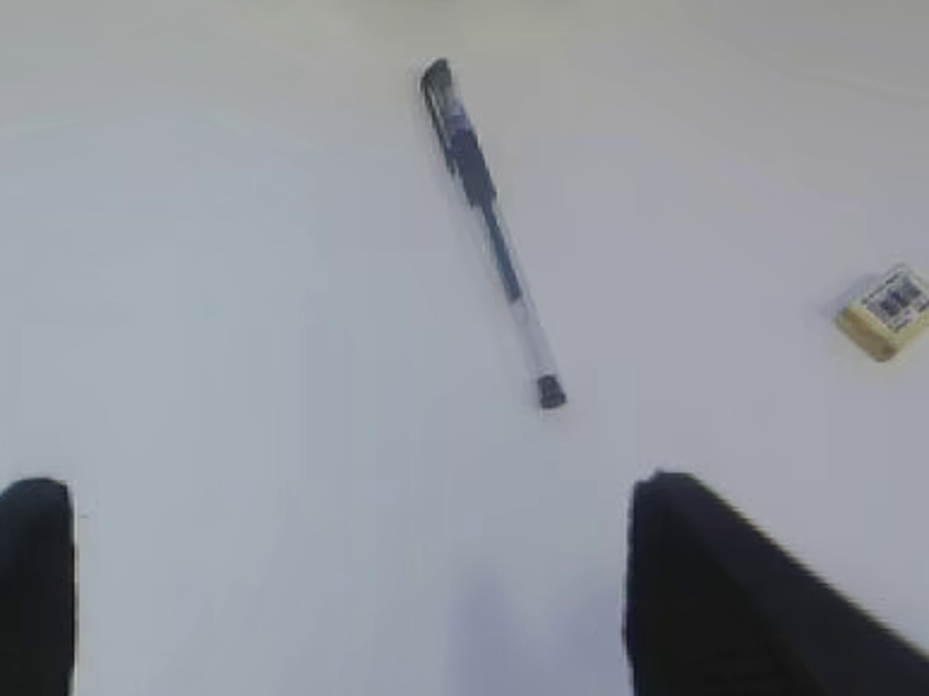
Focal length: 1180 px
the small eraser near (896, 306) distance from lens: 41.2 cm
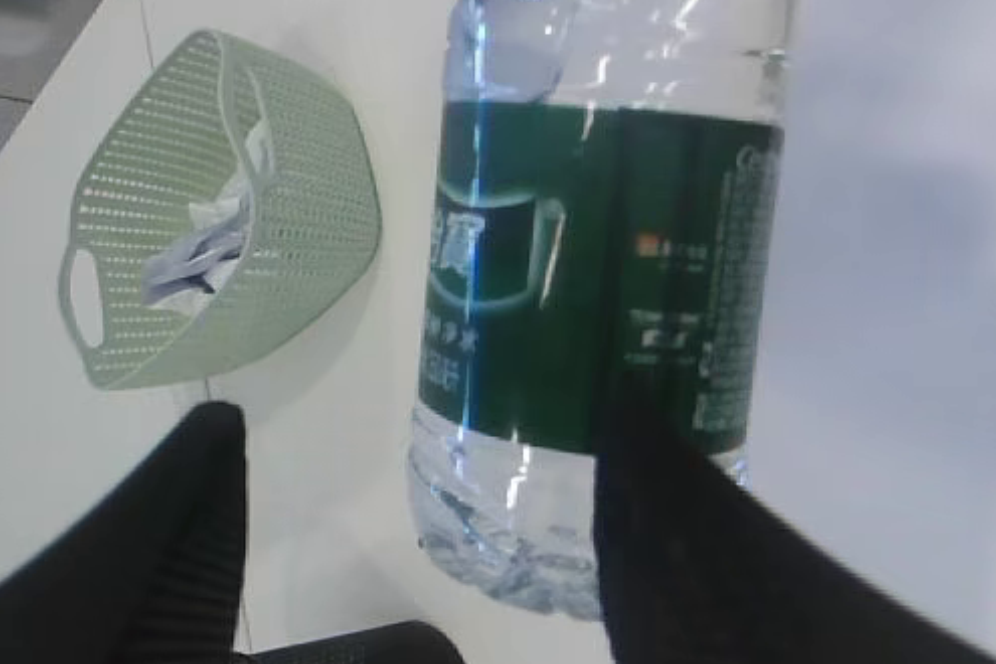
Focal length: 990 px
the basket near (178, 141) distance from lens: 62.0 cm
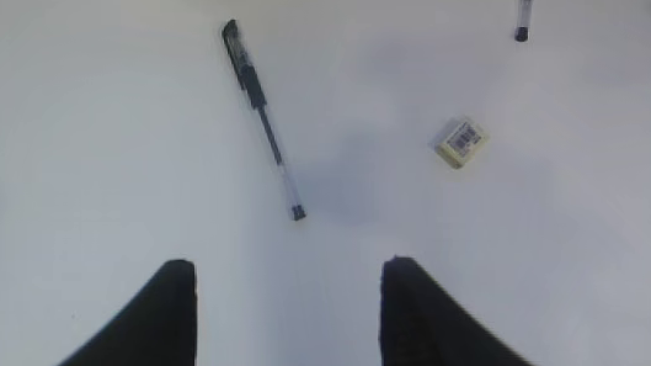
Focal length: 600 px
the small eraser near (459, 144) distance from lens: 42.9 cm
